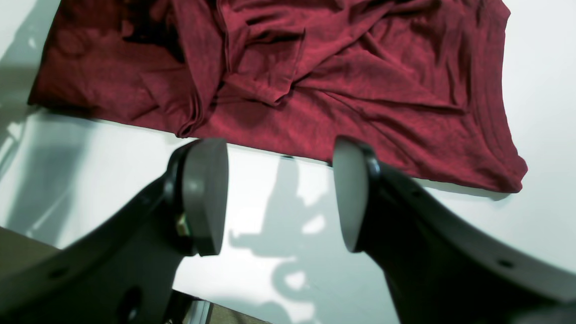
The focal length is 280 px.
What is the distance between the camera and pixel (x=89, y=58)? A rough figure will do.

293 millimeters.

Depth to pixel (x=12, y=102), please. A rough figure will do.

297 millimeters.

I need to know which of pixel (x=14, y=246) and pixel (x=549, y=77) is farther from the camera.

Pixel (x=549, y=77).

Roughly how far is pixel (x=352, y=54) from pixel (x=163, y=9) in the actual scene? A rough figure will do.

209 millimeters.

